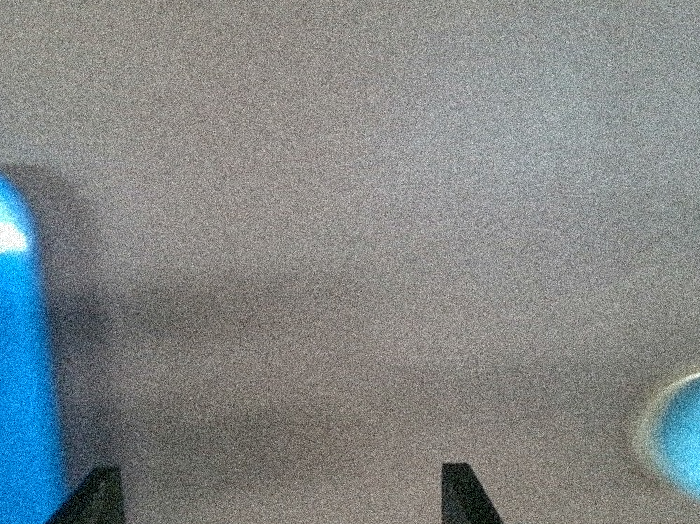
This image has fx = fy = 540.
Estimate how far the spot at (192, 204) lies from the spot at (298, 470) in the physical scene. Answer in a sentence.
A string stretched from the spot at (298, 470) to the spot at (192, 204) would measure 143 mm.

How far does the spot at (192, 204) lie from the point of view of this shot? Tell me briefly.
The depth of the spot at (192, 204) is 261 mm.

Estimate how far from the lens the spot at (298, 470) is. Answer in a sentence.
From the viewpoint of this photo, the spot at (298, 470) is 271 mm away.

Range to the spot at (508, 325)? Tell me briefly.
The spot at (508, 325) sits 267 mm from the camera.

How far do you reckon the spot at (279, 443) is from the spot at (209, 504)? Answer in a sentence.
The segment joining the spot at (279, 443) and the spot at (209, 504) has a length of 49 mm.

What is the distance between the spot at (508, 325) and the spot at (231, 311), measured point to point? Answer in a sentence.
The distance from the spot at (508, 325) to the spot at (231, 311) is 136 mm.

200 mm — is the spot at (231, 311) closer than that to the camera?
no

